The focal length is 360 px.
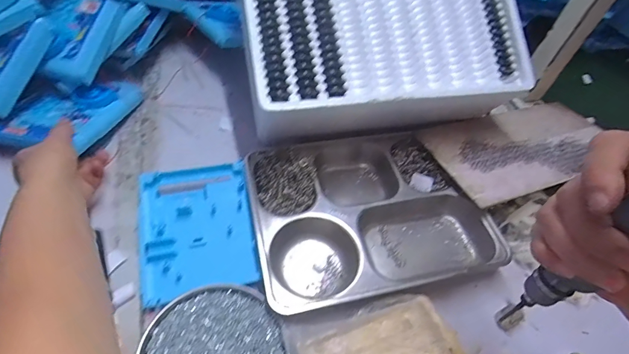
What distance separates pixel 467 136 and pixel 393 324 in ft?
0.977

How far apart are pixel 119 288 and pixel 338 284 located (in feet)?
0.752

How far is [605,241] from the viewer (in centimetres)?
18.6

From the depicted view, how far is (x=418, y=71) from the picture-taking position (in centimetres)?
45.8

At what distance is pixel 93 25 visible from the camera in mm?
484

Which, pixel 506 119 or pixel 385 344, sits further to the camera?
pixel 506 119

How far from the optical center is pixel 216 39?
568 millimetres

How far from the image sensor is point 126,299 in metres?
0.372

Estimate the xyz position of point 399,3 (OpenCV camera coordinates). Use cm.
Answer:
(10.7, -22.0, 46.2)

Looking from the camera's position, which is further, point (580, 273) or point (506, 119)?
point (506, 119)

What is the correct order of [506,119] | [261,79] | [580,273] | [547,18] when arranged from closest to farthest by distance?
[580,273] < [261,79] < [506,119] < [547,18]

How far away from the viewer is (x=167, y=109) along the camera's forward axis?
0.563 meters

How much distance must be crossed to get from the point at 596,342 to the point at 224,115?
21.48 inches

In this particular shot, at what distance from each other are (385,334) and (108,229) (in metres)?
0.329

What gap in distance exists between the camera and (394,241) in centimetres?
45.5

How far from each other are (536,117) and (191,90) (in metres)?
0.553

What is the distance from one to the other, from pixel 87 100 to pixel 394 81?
0.405 meters

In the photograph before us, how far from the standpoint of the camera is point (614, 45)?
30.08 inches

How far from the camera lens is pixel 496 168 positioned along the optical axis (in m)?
0.479

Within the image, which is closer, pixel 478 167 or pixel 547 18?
pixel 478 167

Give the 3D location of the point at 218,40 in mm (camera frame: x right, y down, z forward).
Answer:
(-150, -213, 567)

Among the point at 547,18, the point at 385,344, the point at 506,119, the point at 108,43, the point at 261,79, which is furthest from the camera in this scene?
the point at 547,18

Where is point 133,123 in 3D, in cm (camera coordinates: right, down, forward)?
(-26.4, -7.9, 53.1)
